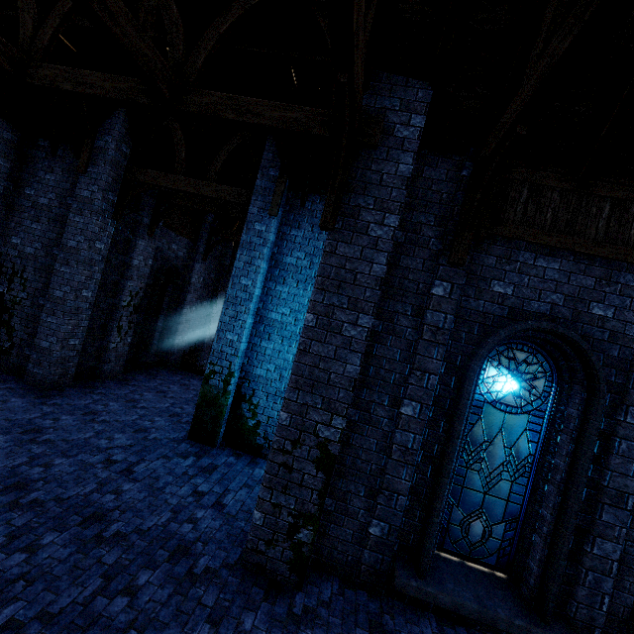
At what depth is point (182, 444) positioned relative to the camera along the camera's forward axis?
8.07 meters

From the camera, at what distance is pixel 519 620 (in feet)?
14.4

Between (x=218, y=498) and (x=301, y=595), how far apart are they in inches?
98.0

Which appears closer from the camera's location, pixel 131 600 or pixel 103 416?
pixel 131 600

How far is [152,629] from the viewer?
11.9ft

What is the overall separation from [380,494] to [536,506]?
247 centimetres

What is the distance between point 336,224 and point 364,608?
5696 mm

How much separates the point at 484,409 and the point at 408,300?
223cm

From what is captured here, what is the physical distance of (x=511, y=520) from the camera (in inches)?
202

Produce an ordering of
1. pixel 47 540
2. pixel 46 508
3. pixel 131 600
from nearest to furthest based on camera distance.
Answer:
pixel 131 600 < pixel 47 540 < pixel 46 508

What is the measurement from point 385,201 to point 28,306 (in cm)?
1089

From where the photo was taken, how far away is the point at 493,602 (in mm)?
4559

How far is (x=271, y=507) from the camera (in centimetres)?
476

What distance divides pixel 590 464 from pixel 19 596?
298 inches

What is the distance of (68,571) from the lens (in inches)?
159

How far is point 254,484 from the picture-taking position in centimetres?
712

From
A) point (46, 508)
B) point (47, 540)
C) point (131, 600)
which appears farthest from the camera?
point (46, 508)

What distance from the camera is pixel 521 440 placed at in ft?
17.0

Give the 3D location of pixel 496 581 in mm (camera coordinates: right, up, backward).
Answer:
(2798, -4124, -4934)

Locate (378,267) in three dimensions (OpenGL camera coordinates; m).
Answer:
(0.92, 0.73, -4.71)

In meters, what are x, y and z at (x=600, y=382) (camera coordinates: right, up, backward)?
(3.99, -0.93, -4.45)

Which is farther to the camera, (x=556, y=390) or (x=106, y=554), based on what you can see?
(x=556, y=390)

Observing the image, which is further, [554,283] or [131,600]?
[554,283]
